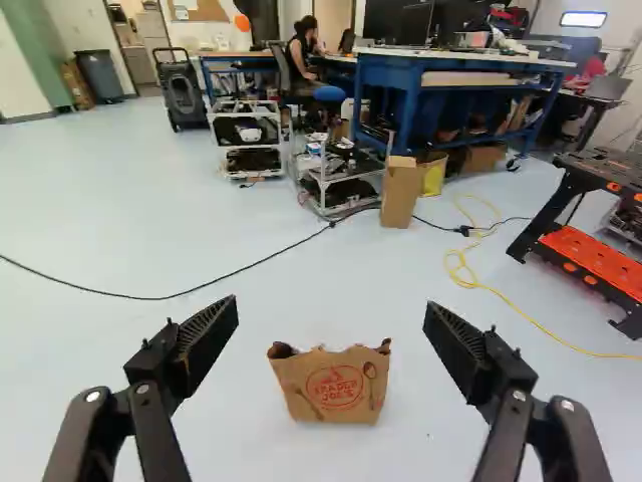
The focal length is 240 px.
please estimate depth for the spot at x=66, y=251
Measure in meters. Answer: Approximately 1.41 m
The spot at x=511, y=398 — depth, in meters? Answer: Approximately 0.10 m
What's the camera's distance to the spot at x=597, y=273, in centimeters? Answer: Approximately 121 cm
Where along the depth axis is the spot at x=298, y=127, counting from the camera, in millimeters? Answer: Approximately 3607 mm
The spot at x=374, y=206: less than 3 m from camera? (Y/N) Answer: Y
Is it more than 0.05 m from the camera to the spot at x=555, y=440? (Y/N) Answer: Y
